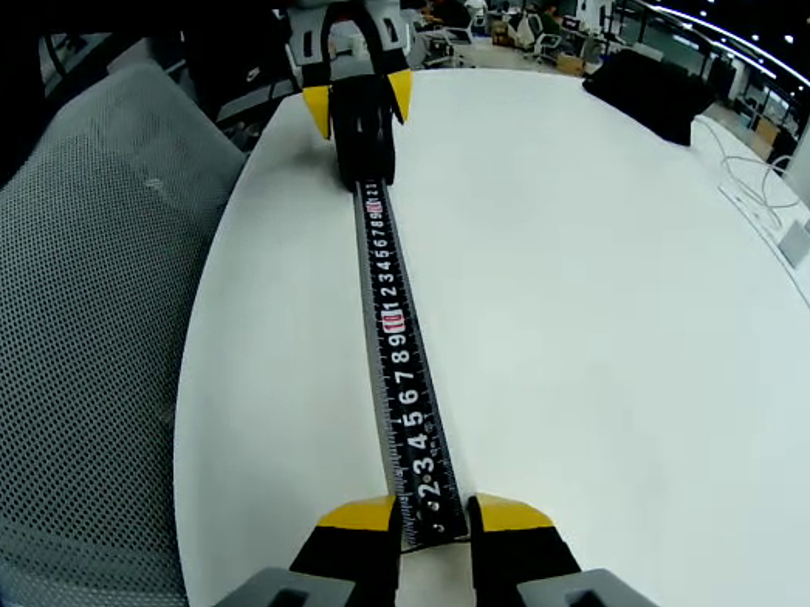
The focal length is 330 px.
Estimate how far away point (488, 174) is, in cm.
24.4
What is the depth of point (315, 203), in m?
0.23
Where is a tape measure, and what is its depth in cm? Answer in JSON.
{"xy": [411, 434], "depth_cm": 13.0}
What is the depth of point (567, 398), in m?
0.15
